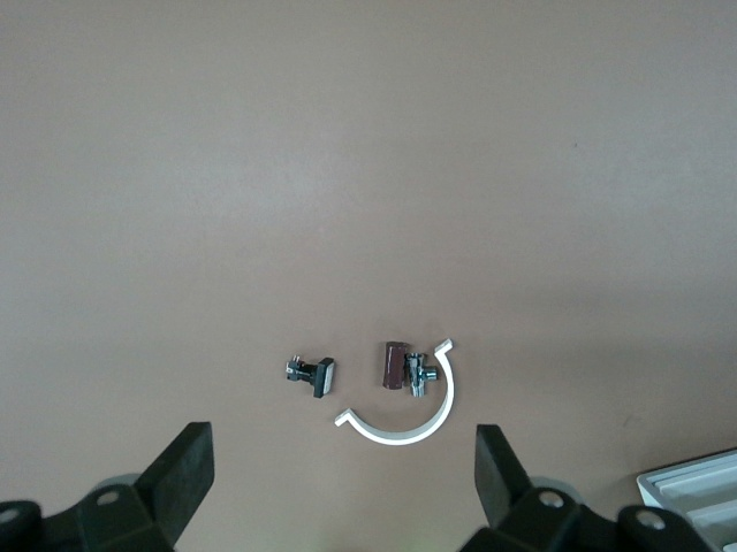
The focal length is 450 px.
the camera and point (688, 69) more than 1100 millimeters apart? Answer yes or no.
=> No
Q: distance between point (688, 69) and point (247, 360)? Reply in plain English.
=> I get 697 millimeters.
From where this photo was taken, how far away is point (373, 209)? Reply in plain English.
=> It's about 606 millimeters away.
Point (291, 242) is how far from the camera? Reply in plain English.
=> It's roughly 622 millimeters from the lens.
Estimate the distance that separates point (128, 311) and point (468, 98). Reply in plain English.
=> roughly 566 millimeters
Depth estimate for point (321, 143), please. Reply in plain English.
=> Estimated at 601 millimeters.
